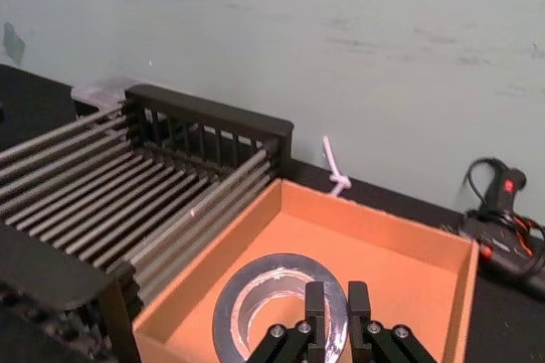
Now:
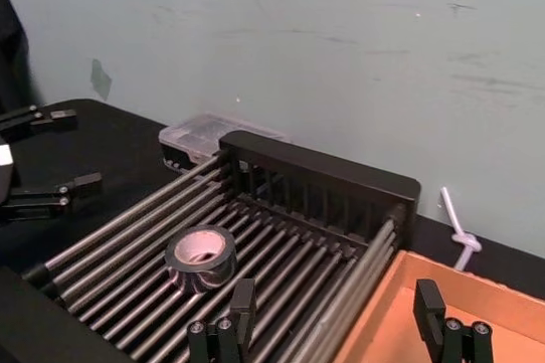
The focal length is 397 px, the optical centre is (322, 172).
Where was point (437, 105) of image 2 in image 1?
[315, 64]
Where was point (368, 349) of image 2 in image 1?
[242, 254]
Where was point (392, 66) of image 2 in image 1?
[279, 30]
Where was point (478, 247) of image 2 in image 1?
[348, 184]
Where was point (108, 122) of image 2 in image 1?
[20, 84]
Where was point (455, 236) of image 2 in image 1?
[331, 177]
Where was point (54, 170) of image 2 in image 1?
out of view
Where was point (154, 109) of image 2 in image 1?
[70, 73]
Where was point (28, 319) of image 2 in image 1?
out of view
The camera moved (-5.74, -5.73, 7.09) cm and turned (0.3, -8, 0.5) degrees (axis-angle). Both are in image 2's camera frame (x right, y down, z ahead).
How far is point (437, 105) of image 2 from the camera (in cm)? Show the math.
In image 1: (315, 64)
Lens distortion: small
With the camera's turn undone = (315, 64) rotated by (-0.3, 8, -0.5) degrees = (370, 65)
Disparity in x = 370 - 437 = -67 px
Pixels from centre = 370 - 322 = 48 px
Depth = (focal length * move right - pixels from centre * move ahead) / disparity = (397 * (-5.74) - 48 * 7.09) / (-67) = (-2278.78 - 340.32) / (-67) = -2619.1 / (-67) = 39.1 cm
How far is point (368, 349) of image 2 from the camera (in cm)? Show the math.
In image 1: (242, 254)
Lens distortion: small
With the camera's turn undone = (242, 254) rotated by (-0.3, 8, -0.5) degrees = (299, 255)
Disparity in y = 255 - 349 = -94 px
Pixels from centre = 255 - 172 = 83 px
Depth = (focal length * move down - pixels from centre * move ahead) / disparity = (397 * (-5.73) - 83 * 7.09) / (-94) = (-2274.81 - 588.47) / (-94) = -2863.28 / (-94) = 30.5 cm
